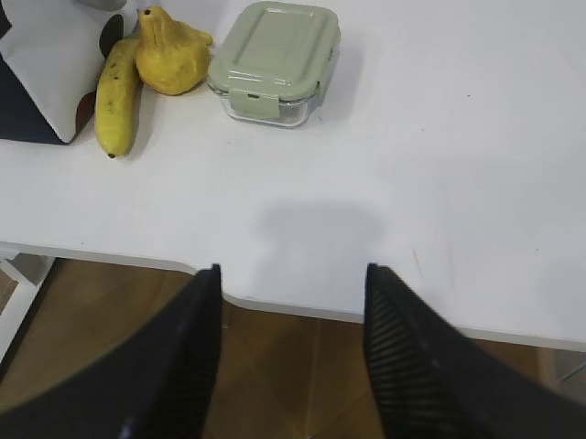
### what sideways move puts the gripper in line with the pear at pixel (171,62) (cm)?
left: 10.8

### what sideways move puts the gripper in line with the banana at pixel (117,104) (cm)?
left: 15.5

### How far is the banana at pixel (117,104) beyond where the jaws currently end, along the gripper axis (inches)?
12.8

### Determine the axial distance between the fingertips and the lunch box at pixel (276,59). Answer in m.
0.327

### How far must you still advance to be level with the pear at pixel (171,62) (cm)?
35.8

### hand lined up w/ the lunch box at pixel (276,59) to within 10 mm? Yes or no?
no

